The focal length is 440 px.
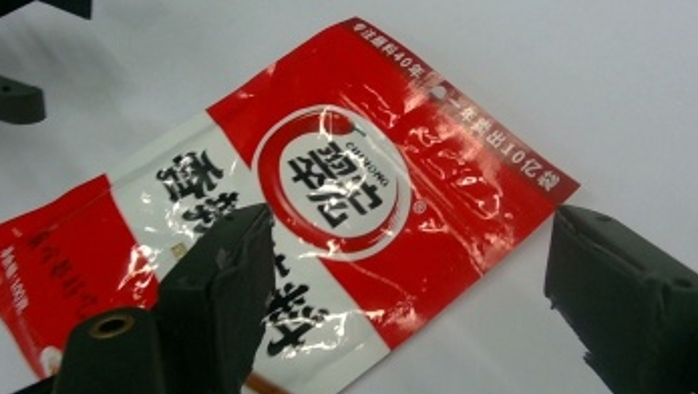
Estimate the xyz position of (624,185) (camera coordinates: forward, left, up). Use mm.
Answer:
(189, -124, 5)

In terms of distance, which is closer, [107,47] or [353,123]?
[353,123]

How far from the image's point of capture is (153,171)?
0.21m

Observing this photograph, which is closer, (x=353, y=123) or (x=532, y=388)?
(x=532, y=388)

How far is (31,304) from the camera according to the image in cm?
18.2

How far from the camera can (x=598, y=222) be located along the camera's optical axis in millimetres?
84

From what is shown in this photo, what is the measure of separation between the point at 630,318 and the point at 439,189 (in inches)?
4.96

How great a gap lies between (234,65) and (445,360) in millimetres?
195

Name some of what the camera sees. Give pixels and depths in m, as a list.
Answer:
- packet (300,218): 0.197 m

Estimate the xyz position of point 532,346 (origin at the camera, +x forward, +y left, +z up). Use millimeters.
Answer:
(164, -71, -58)

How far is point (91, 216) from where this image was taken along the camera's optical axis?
201 millimetres

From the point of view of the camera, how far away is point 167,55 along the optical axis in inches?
10.50

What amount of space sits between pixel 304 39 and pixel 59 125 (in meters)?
0.14

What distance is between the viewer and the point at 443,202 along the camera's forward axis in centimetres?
18.9

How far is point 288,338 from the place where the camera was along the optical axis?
0.17 meters

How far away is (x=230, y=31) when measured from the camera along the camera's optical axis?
0.885 feet
